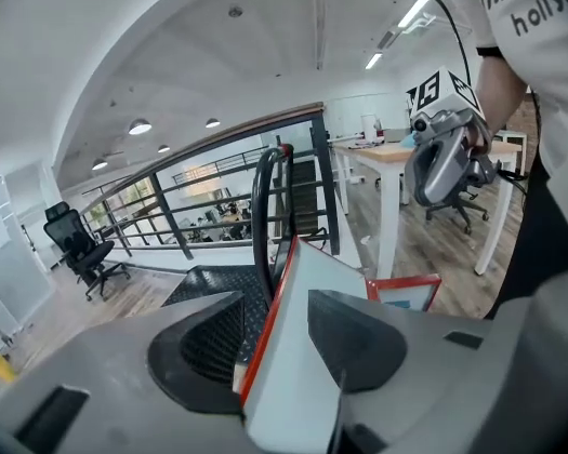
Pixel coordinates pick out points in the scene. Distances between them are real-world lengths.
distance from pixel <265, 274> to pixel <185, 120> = 7.05 meters.
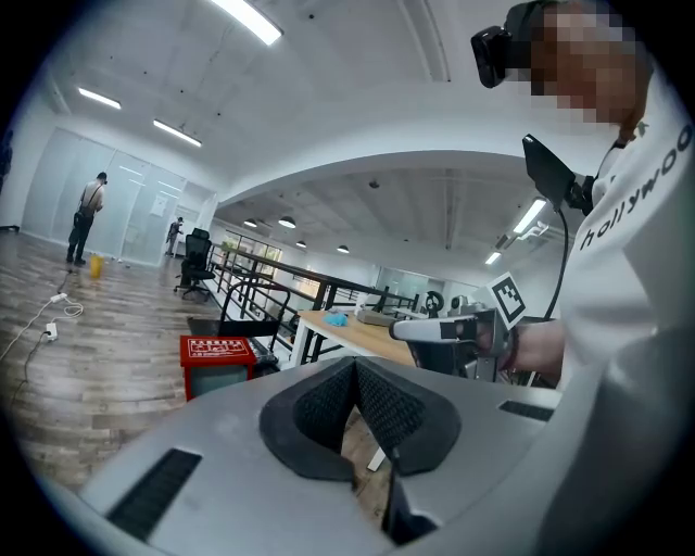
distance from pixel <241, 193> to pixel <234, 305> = 2.37 meters.
